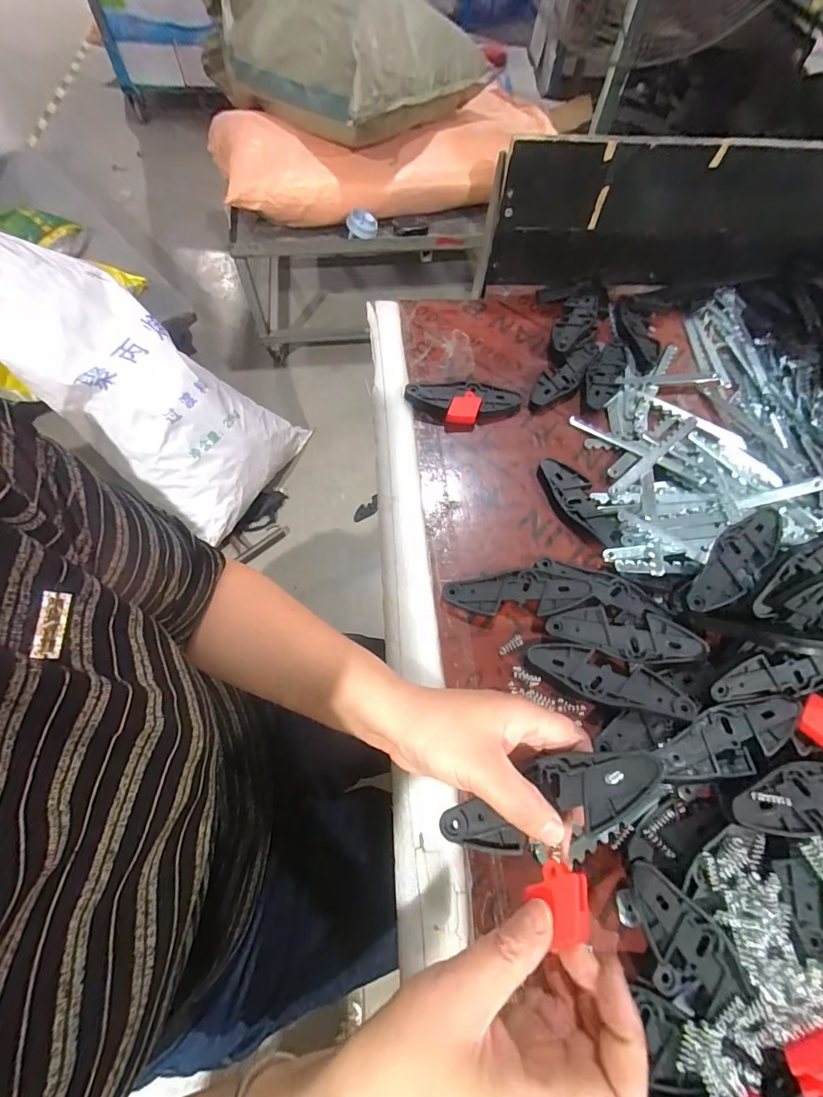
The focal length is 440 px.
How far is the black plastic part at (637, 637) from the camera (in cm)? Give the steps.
Edges: (545, 627), (708, 646)
Physical size ~ 13.7 cm
Size in the image = sqrt((708 - 545)**2 + (646 - 627)**2) = 164 px
Distance = focal length * physical size / size in the image = 440 * 13.7 / 164 = 36.8 cm
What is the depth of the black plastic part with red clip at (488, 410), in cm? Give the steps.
Edges: (405, 399), (522, 399)
Physical size ~ 12.5 cm
Size in the image = 522 - 405 = 117 px
Distance = focal length * physical size / size in the image = 440 * 12.5 / 117 = 47.0 cm
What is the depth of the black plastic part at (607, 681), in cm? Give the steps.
Edges: (523, 655), (698, 713)
Physical size ~ 14.7 cm
Size in the image = sqrt((698 - 523)**2 + (713 - 655)**2) = 184 px
Distance = focal length * physical size / size in the image = 440 * 14.7 / 184 = 35.2 cm
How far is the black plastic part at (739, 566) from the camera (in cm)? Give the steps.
Edges: (772, 508), (700, 613)
Physical size ~ 10.7 cm
Size in the image = sqrt((772 - 700)**2 + (613 - 508)**2) = 127 px
Distance = focal length * physical size / size in the image = 440 * 10.7 / 127 = 37.1 cm
